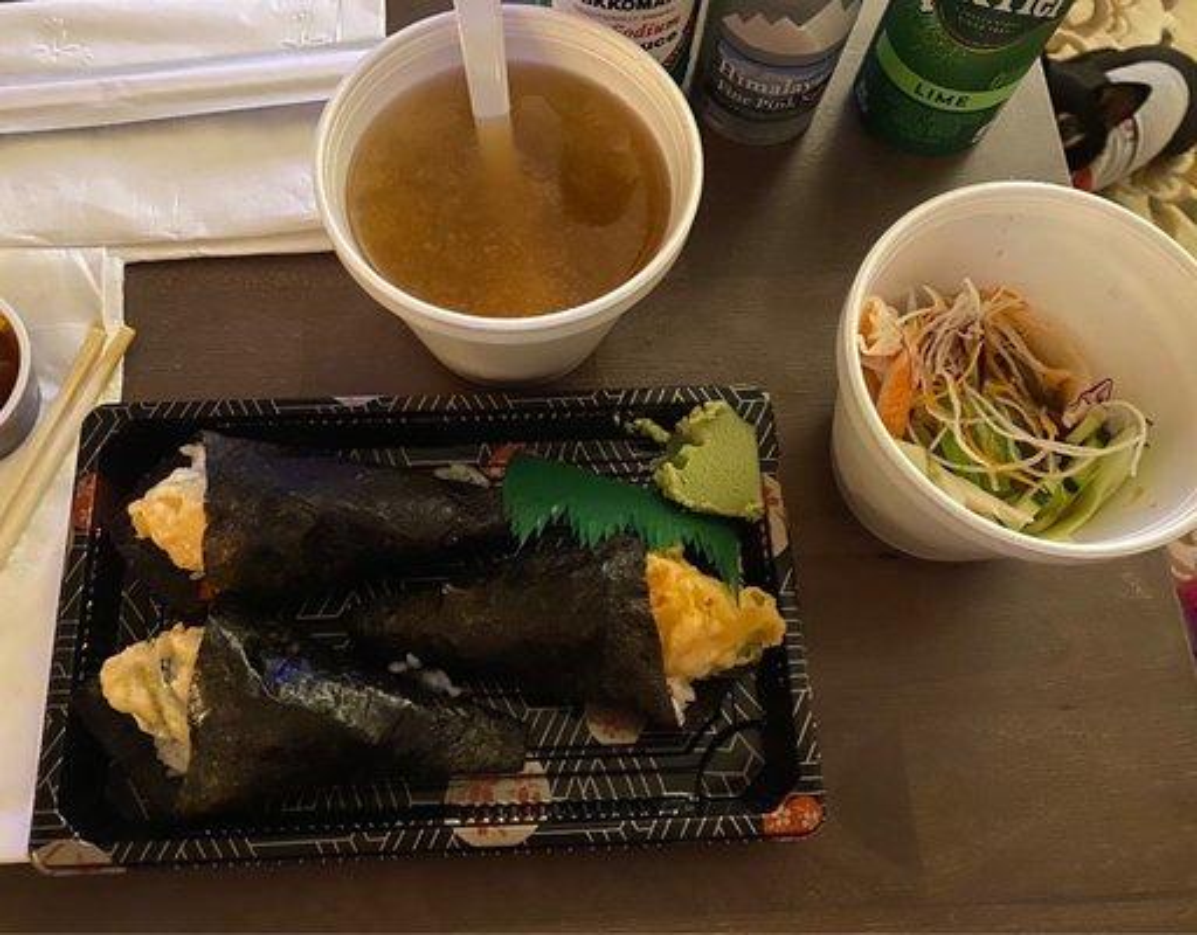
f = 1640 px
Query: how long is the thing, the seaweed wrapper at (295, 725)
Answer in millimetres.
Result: 120
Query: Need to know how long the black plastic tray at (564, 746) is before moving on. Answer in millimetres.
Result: 218
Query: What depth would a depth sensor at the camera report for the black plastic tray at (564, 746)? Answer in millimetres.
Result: 479
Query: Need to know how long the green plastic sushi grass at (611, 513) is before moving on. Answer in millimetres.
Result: 73
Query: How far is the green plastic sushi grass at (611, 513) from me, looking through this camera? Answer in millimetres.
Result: 494
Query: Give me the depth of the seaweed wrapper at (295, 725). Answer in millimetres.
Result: 463
